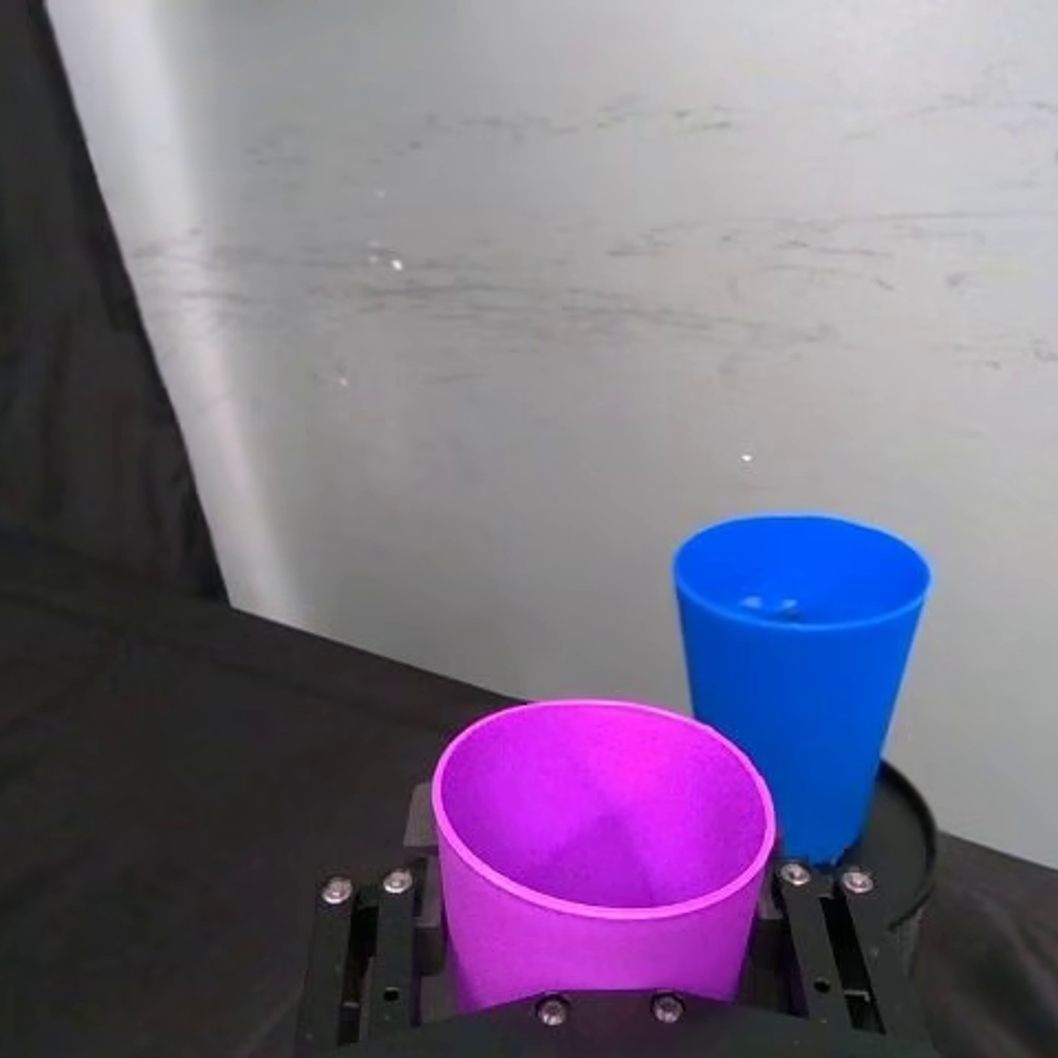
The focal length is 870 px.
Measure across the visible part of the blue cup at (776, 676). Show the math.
Actual size ≈ 5.1 cm
Endpoints: (686, 652), (890, 708)
Size in pixels = √((890 − 686)² + (708 − 652)²) = 212 px
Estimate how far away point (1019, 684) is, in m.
0.61
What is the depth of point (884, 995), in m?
0.12
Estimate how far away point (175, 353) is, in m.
0.97
